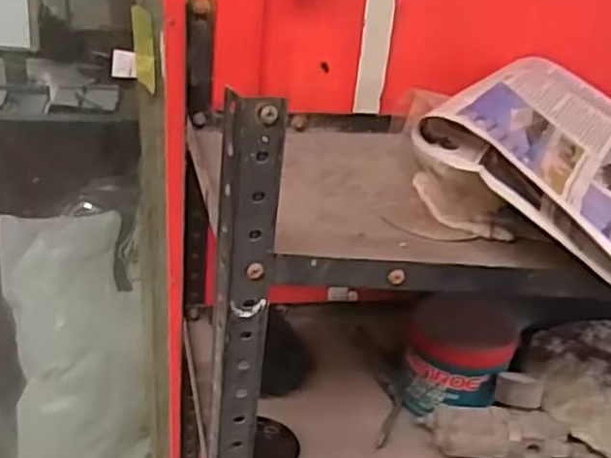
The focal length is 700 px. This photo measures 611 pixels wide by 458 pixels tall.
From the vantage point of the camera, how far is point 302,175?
0.646 m

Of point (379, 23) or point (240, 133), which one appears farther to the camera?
point (379, 23)

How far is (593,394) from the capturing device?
70.1 centimetres

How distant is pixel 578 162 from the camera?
1.917ft

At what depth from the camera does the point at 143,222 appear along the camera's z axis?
2.593 feet

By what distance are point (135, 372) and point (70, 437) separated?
139 mm

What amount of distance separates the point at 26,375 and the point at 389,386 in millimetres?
486

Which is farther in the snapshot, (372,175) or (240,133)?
(372,175)

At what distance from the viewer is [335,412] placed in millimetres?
700

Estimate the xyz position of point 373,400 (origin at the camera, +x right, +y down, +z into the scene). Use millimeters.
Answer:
(69, 181, 726)

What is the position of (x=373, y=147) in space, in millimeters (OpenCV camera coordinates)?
(64, -76, 741)

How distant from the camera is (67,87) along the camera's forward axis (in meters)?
2.693

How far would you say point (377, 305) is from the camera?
2.891 feet

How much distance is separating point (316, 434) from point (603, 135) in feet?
1.195

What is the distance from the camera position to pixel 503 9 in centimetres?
81.3

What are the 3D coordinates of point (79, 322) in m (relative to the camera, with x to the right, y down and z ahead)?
(-0.294, 0.123, 0.878)

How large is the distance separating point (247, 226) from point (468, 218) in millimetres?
235

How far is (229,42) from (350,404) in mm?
373

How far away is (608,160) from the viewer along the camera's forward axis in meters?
0.624

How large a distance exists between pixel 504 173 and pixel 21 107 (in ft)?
7.432
